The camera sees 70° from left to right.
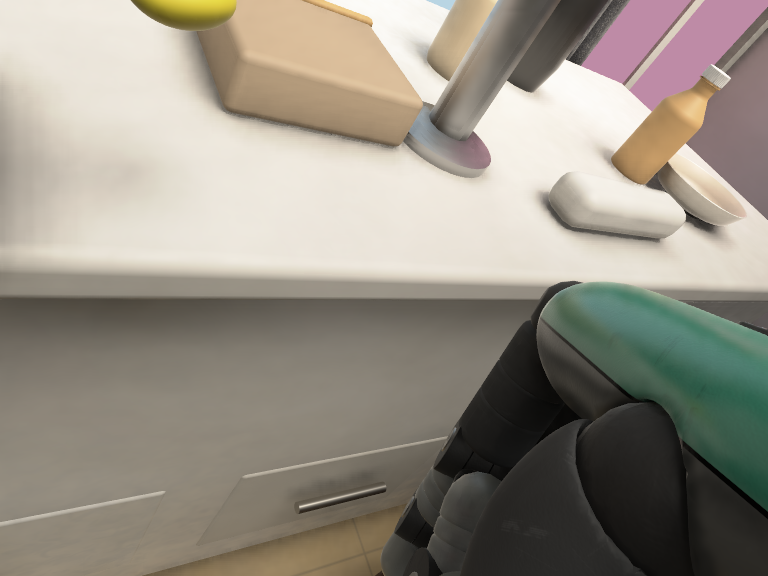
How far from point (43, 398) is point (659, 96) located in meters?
1.714

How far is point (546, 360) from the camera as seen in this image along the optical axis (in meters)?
0.135

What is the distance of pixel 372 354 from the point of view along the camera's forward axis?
0.580m

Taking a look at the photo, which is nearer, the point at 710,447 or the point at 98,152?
the point at 710,447

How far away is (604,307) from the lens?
0.123 m

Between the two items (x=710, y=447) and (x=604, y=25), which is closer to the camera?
(x=710, y=447)

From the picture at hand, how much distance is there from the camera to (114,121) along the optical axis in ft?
1.206

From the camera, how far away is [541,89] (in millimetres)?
961

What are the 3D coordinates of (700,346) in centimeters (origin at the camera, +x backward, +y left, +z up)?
(-9.2, -5.4, -1.0)

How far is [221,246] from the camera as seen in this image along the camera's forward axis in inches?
13.24

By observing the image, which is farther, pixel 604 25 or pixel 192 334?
pixel 604 25

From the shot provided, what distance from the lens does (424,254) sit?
0.436m

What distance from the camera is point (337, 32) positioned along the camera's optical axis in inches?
20.42

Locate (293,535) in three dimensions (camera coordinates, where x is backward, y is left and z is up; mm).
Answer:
(-1053, 175, -479)

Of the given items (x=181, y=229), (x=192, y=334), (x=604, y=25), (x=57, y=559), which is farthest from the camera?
(x=604, y=25)

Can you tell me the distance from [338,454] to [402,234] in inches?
17.88

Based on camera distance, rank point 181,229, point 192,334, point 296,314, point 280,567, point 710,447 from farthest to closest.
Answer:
point 280,567
point 296,314
point 192,334
point 181,229
point 710,447

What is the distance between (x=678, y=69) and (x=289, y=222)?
5.132 ft

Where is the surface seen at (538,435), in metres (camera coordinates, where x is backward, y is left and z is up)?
(-0.165, -0.047, -0.045)

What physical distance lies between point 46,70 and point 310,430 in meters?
0.469

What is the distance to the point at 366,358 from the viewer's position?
0.582m

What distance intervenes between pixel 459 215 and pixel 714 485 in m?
0.445
